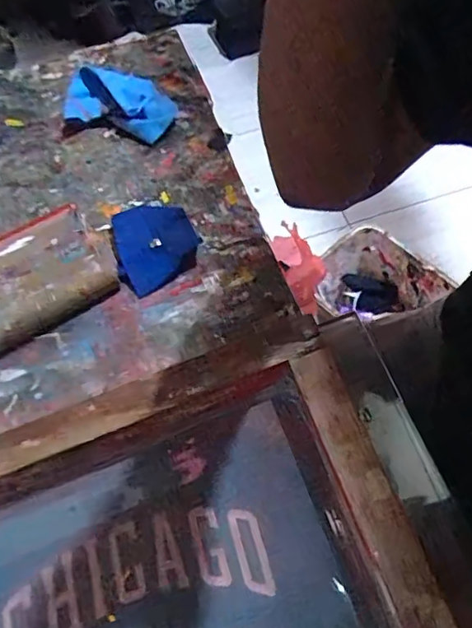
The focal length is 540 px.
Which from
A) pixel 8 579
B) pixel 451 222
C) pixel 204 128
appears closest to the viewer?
pixel 8 579

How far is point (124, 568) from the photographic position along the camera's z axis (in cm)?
34.8

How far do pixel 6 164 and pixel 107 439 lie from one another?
330mm

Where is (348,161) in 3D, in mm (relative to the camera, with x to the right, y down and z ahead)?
(67, -88, 310)

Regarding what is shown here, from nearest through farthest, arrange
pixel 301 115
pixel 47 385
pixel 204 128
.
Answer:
pixel 301 115 → pixel 47 385 → pixel 204 128

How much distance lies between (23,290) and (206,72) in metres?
1.296

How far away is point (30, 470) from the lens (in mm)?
362

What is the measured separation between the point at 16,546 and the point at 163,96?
0.430m

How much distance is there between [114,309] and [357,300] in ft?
2.126

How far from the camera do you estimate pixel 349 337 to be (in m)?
0.453

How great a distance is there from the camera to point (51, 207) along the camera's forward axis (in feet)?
1.725

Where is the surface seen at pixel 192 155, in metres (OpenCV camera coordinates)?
(-0.036, -0.150, 0.537)

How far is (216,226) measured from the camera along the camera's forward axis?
19.05 inches

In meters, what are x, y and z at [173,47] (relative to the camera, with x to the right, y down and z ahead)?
(-0.062, -0.293, 0.631)

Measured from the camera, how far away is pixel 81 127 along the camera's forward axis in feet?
1.882

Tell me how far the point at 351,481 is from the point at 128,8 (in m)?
1.790

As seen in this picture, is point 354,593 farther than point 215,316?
No

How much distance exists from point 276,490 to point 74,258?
24.7 cm

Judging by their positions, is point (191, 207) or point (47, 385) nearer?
point (47, 385)

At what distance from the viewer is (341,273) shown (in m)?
1.033

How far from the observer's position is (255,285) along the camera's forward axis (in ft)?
1.459

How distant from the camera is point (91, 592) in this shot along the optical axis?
1.130 ft

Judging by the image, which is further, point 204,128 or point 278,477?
point 204,128
